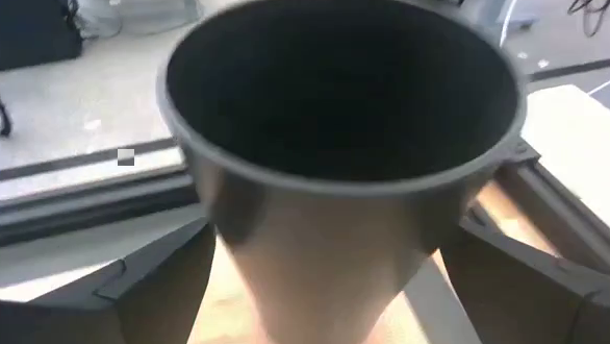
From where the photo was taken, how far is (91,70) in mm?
1844

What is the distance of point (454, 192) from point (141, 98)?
1859mm

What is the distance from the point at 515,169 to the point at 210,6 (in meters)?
2.611

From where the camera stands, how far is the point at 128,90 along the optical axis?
1.719m

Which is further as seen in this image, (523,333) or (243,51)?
(243,51)

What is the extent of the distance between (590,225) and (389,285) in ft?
0.496

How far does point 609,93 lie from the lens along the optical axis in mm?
1734

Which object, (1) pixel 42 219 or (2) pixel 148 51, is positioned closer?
(1) pixel 42 219

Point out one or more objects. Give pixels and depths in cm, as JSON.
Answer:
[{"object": "dark cup", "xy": [332, 139], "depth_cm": 13.4}]

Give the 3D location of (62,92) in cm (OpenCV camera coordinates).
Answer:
(-125.8, -41.4, 171.3)

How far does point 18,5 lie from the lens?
167.8 centimetres

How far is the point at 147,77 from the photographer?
5.901ft

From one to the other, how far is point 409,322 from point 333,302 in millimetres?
84

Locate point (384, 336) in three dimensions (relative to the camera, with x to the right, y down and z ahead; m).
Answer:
(0.036, 0.074, 0.152)

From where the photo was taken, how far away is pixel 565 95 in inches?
10.89

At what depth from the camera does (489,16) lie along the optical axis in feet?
7.017

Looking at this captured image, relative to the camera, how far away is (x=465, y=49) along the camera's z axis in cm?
8.9

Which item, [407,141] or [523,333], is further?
[407,141]
